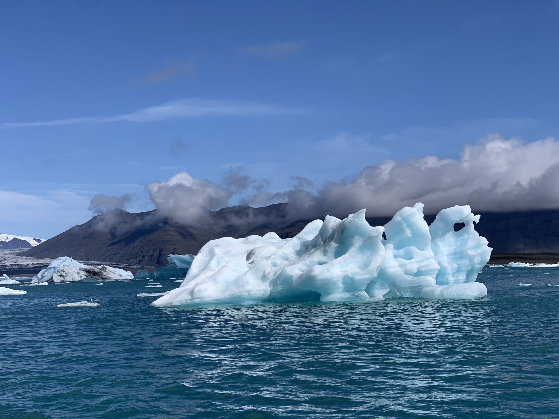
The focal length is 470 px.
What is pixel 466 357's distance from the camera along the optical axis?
46.8ft

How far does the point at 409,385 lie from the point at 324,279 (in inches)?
619

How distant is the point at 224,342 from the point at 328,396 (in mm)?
7761

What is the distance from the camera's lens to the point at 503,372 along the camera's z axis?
12.4 m

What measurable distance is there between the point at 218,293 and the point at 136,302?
13322 mm

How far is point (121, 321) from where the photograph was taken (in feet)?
84.1

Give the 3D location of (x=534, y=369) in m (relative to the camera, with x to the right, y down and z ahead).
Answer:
(6.98, 4.37, 12.72)

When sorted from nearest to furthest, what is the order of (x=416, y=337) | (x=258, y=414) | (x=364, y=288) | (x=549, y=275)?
(x=258, y=414) < (x=416, y=337) < (x=364, y=288) < (x=549, y=275)

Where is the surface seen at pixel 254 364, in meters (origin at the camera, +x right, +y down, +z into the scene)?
(-0.76, 4.67, 13.98)

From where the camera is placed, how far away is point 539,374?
12180 mm

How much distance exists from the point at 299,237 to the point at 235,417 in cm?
2519

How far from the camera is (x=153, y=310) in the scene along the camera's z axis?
30359 millimetres

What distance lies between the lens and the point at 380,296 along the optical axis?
30922mm

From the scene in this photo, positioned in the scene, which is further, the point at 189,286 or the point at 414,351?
the point at 189,286

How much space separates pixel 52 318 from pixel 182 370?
18.8 meters

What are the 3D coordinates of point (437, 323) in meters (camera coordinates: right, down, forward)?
(7.06, 5.09, 20.78)

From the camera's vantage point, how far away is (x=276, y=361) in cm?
1430

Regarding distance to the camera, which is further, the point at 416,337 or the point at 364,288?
the point at 364,288

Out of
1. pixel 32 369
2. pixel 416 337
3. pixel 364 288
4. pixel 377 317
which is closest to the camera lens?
pixel 32 369

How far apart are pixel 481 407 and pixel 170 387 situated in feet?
24.2

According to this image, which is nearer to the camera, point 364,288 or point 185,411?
point 185,411

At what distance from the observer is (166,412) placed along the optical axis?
1011 cm

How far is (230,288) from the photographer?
29219mm
